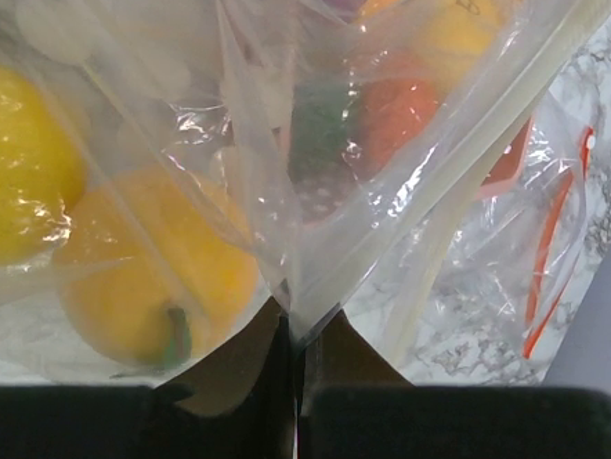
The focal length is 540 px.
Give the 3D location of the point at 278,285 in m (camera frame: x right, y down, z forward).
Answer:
(-0.006, 0.013, 0.132)

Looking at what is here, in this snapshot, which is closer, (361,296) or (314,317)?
(314,317)

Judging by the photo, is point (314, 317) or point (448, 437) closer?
point (448, 437)

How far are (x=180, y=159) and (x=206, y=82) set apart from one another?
38 mm

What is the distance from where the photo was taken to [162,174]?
0.241 metres

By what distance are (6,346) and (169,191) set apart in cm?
13.5

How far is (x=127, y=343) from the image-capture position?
241mm

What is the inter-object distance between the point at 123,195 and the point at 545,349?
2.320 feet

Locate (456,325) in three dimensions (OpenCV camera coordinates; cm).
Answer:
(16.5, 10.5, 58.6)

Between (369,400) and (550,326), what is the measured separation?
81.0 cm

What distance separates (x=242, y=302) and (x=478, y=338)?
0.470 m

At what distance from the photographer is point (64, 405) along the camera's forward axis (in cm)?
3.4

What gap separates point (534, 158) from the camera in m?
0.540

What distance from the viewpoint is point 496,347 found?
671 millimetres

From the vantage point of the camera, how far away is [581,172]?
0.608m

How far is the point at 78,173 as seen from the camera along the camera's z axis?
0.788ft

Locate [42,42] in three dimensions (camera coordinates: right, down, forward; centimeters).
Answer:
(-11.7, -8.3, 24.3)

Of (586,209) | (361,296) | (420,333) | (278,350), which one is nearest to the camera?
(278,350)

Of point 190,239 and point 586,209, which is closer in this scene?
point 190,239

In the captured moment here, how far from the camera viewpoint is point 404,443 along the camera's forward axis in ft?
0.102

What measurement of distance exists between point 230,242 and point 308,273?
0.344ft

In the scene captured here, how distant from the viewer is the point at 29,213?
232mm

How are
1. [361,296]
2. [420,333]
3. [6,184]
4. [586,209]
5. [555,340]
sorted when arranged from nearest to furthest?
[6,184]
[361,296]
[420,333]
[586,209]
[555,340]
